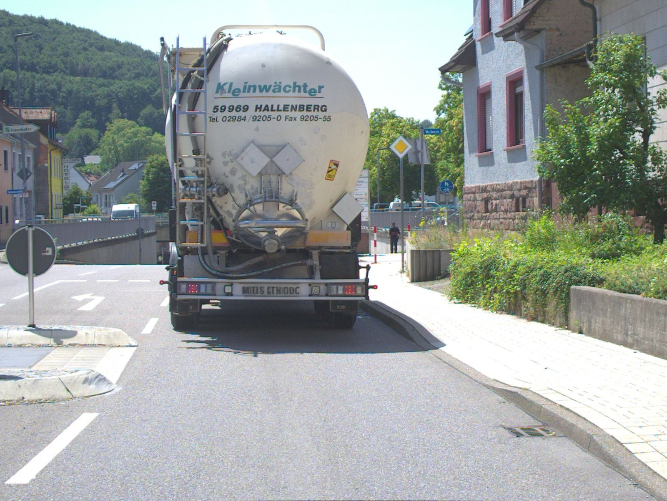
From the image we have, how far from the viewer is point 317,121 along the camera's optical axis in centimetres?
1677

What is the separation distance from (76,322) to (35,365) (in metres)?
5.98

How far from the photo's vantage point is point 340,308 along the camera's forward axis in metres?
19.4

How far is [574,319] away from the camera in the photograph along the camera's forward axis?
670 inches

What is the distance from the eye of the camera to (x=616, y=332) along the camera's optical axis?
1533cm

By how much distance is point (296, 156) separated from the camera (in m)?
16.7

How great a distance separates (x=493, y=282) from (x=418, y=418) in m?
10.6

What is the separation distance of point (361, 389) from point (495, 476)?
417cm

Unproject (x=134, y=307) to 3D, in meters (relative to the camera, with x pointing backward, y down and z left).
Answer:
(-23.53, 0.94, 3.28)

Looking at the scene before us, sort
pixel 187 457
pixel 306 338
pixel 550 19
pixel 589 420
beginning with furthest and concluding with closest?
pixel 550 19, pixel 306 338, pixel 589 420, pixel 187 457

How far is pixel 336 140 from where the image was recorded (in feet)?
55.4

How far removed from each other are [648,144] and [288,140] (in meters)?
6.12

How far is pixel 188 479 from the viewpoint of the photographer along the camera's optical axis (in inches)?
326

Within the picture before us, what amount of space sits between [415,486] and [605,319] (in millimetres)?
8090

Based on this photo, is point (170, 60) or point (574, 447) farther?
point (170, 60)

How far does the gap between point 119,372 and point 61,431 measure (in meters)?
3.89

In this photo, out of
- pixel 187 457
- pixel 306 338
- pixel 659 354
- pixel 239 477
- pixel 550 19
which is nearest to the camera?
pixel 239 477

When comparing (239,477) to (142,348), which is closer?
(239,477)

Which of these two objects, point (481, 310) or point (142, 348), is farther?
point (481, 310)

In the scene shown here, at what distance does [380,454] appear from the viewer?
917cm

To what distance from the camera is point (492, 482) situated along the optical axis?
826 cm

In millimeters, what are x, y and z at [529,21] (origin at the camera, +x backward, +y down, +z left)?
(-29632, -4735, -4080)

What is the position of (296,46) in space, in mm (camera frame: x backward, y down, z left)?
(-16982, -2402, 444)
